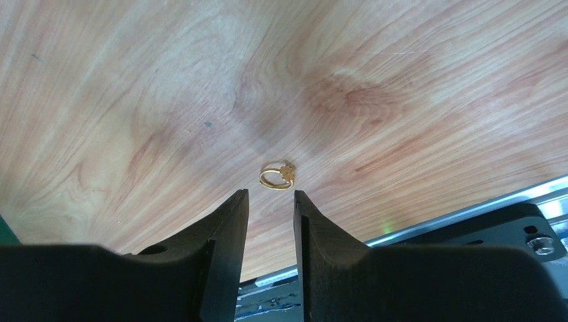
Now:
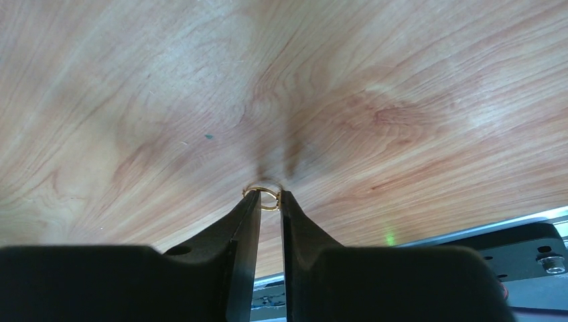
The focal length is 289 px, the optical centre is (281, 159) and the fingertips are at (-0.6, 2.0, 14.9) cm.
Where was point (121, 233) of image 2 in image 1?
[136, 226]
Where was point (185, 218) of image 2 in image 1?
[192, 208]
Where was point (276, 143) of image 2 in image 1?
[265, 127]
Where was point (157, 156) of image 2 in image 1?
[166, 145]
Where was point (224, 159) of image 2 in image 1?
[222, 146]
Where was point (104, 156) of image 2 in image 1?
[121, 147]
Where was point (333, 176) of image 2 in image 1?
[319, 158]
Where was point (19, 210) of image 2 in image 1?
[48, 205]
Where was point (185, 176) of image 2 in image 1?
[189, 164]
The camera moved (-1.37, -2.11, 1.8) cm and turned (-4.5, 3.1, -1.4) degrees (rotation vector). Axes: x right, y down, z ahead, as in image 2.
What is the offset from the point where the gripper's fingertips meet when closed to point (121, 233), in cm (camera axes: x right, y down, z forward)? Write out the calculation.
Match in image 1: (136, 226)
Lens distortion: small
Without the rotation = (136, 226) rotated by (4.5, -3.1, 1.4) degrees = (117, 200)
Disparity in y = 200 - 233 = -33 px
Pixels from centre = 200 - 159 = 41 px
Depth = (focal length × move down - pixels from centre × move ahead) / disparity = (289 × (-2.11) - 41 × 1.8) / (-33) = (-609.79 - 73.8) / (-33) = -683.59 / (-33) = 20.7 cm
Right of the camera = (x - centre x) × depth / focal length = (121 - 281) × 20.7 / 289 = -11.5 cm
Down from the camera = (y - centre y) × depth / focal length = (233 - 159) × 20.7 / 289 = 5.3 cm
Offset = (right, down, depth) - fingertips = (-11.5, 5.3, 20.7) - (-0.6, 2.0, 14.9) = (-10.9, 3.3, 5.8) cm
Between the fingers? no
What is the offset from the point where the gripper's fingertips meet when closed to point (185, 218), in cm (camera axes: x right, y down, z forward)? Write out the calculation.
Match in image 1: (192, 208)
Lens distortion: small
Without the rotation = (192, 208) rotated by (4.5, -3.1, 1.4) degrees = (175, 183)
Disparity in y = 183 - 218 = -35 px
Pixels from centre = 183 - 159 = 24 px
Depth = (focal length × move down - pixels from centre × move ahead) / disparity = (289 × (-2.11) - 24 × 1.8) / (-35) = (-609.79 - 43.2) / (-35) = -652.99 / (-35) = 18.7 cm
Right of the camera = (x - centre x) × depth / focal length = (185 - 281) × 18.7 / 289 = -6.2 cm
Down from the camera = (y - centre y) × depth / focal length = (218 - 159) × 18.7 / 289 = 3.8 cm
Offset = (right, down, depth) - fingertips = (-6.2, 3.8, 18.7) - (-0.6, 2.0, 14.9) = (-5.6, 1.8, 3.8) cm
Between the fingers? no
